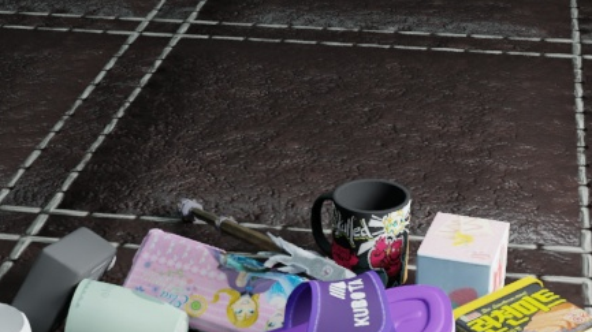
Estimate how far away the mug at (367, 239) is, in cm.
135.3
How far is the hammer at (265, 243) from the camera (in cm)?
135.8
